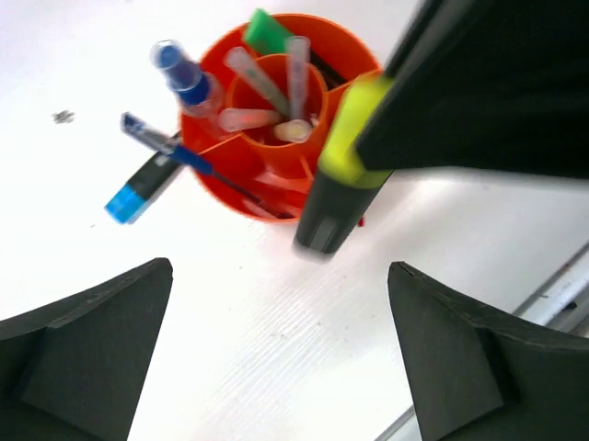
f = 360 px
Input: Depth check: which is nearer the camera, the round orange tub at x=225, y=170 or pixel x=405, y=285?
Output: Pixel x=405, y=285.
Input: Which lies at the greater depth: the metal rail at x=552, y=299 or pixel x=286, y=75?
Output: The metal rail at x=552, y=299.
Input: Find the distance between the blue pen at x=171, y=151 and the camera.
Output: 235 mm.
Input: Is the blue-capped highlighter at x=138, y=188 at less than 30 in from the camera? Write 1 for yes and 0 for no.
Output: 1
